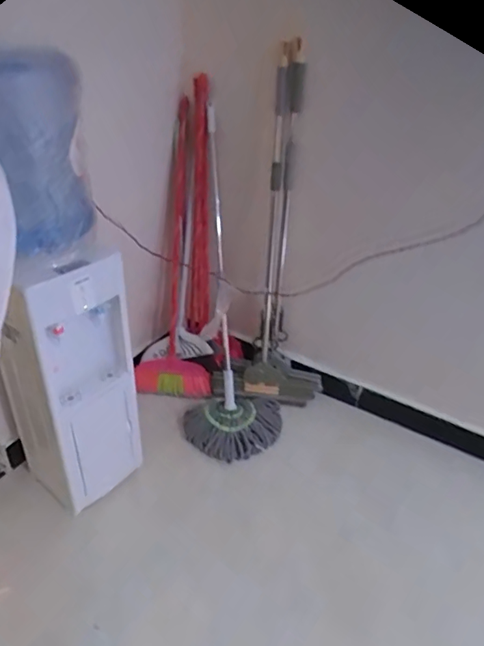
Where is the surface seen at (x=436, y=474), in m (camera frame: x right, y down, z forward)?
(0.643, 0.501, 1.637)

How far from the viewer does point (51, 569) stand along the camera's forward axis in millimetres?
1303

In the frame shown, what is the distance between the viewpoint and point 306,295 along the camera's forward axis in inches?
52.64

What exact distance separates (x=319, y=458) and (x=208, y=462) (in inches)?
14.72

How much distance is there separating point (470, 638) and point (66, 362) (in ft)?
4.054

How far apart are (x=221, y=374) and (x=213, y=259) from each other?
1.368 ft

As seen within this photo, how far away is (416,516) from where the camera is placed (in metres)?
1.527

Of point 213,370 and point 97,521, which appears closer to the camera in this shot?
point 97,521

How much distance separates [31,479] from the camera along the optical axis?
1464mm

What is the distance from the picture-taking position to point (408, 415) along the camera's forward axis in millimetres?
1737

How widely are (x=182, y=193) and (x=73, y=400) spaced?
918 millimetres

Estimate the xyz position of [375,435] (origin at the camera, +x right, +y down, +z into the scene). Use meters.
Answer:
(0.477, 0.400, 1.763)

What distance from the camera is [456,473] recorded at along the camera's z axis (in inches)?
64.22

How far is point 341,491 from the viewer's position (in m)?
1.586

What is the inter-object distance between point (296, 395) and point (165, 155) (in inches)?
40.62

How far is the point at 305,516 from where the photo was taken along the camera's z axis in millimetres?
1524

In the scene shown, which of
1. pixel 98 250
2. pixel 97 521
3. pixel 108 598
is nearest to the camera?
pixel 98 250

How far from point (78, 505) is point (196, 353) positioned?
67.2cm

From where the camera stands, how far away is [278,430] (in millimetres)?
1665

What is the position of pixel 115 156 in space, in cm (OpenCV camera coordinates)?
(-50.5, -66.3, 197.3)

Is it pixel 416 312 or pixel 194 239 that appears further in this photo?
pixel 194 239

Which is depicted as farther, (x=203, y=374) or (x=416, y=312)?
(x=203, y=374)

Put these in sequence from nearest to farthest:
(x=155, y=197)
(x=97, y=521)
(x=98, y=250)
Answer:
(x=98, y=250), (x=97, y=521), (x=155, y=197)
